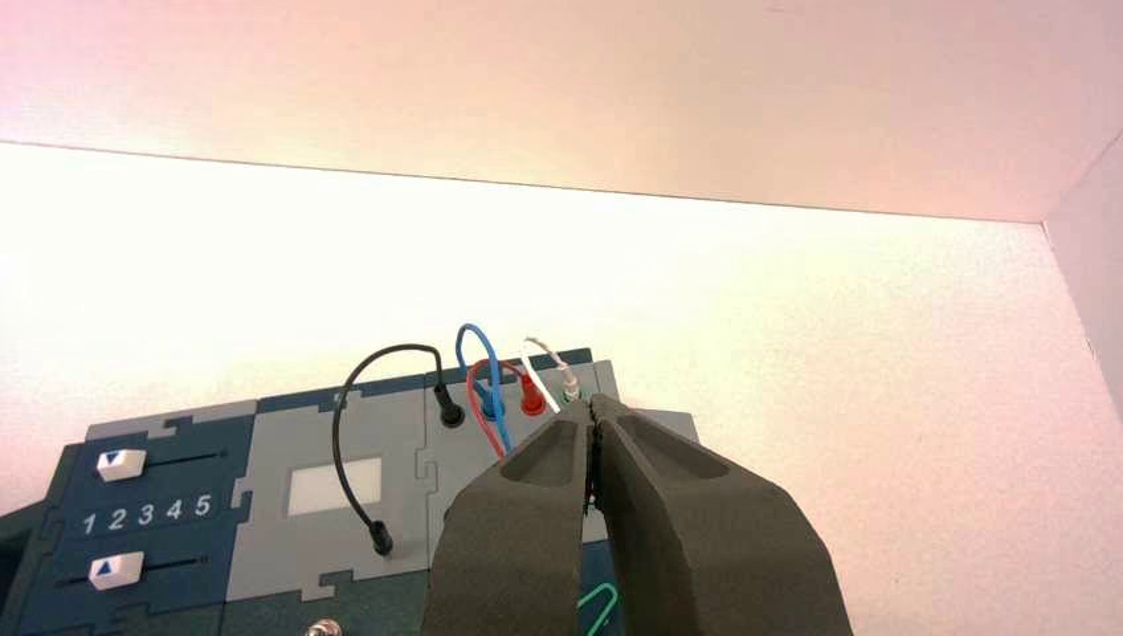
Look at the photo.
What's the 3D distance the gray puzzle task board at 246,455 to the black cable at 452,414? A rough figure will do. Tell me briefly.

About 12 cm.

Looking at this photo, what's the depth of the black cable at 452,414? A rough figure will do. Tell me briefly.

I'd say 31 cm.

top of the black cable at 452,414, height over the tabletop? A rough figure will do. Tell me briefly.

It reaches 10 cm.

